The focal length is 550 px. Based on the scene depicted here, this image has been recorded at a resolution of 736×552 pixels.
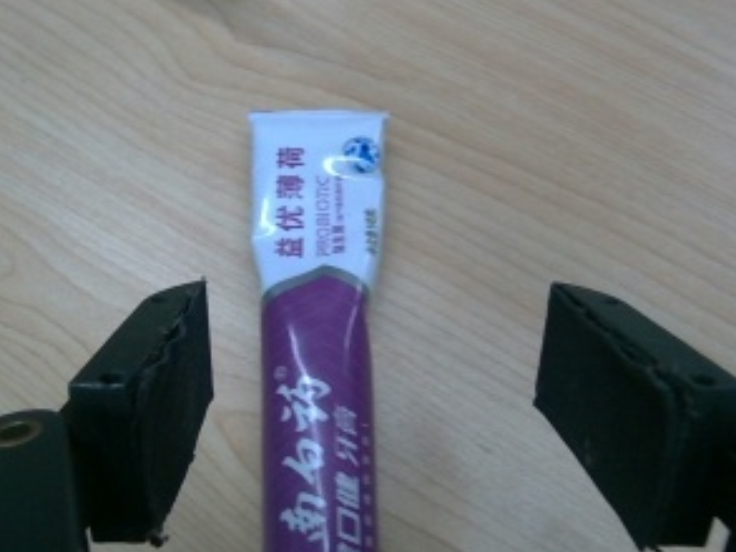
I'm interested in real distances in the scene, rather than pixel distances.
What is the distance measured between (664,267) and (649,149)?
0.05 meters

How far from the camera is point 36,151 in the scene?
7.19 inches

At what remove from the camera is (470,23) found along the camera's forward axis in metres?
0.22

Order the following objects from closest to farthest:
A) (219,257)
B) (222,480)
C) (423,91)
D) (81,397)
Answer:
(81,397) → (222,480) → (219,257) → (423,91)

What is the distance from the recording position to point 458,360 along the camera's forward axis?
16.4 centimetres

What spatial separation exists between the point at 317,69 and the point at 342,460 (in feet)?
0.48

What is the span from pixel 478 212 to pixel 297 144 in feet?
0.21

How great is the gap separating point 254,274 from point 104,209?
5.6 cm

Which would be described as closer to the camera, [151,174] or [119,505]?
[119,505]

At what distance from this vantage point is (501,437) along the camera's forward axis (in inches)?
6.13

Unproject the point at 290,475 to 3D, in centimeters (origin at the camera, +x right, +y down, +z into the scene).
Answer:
(-1.8, 4.5, 12.1)

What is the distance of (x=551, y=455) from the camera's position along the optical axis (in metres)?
0.15

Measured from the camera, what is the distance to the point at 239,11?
8.45 inches

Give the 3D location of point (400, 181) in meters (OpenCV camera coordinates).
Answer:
(0.011, -0.032, 0.187)

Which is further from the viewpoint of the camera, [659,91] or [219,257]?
[659,91]

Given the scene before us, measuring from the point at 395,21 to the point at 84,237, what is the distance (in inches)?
5.64

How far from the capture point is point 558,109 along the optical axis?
0.672 ft

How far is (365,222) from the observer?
158mm

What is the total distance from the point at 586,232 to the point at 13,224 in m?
0.19

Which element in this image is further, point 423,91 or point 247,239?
point 423,91

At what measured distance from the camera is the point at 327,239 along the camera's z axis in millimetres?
154

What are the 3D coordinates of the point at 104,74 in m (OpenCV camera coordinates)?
(-0.099, -0.076, 0.198)

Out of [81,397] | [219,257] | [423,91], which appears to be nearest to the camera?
[81,397]
